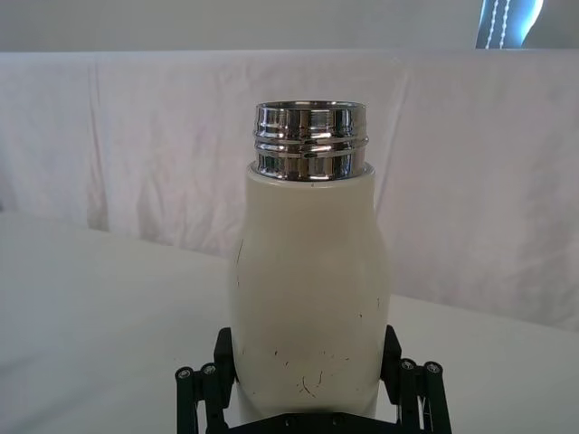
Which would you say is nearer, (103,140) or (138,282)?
(138,282)

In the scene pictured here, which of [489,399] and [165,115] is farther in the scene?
[165,115]

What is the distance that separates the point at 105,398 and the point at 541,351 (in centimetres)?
42.6

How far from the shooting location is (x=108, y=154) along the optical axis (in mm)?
665

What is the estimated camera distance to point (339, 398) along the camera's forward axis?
14.2 centimetres

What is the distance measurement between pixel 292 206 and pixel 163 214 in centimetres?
59.2

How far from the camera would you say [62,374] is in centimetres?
31.9

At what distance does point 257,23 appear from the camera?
0.75 m

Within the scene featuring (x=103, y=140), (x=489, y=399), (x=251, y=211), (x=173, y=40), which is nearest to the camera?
(x=251, y=211)

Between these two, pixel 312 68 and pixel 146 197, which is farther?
pixel 146 197

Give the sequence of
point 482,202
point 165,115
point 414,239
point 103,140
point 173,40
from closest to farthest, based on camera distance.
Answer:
point 482,202
point 414,239
point 165,115
point 103,140
point 173,40

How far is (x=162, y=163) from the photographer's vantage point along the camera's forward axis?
62.5cm

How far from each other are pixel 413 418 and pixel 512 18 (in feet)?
2.12

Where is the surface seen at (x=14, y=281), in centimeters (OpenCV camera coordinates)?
(-37.3, 7.9, 47.3)

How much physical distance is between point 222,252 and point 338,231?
537 mm

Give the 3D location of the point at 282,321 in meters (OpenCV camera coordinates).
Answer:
(-0.004, 0.036, 0.130)

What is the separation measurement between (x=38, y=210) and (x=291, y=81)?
2.153ft

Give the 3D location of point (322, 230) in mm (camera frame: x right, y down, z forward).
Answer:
(10, 3, 120)

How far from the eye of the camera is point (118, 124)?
0.64 metres

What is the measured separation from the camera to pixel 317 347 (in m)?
0.13

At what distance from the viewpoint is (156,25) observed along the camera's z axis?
849mm

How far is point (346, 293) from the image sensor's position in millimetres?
127

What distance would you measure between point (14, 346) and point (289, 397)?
35.1cm
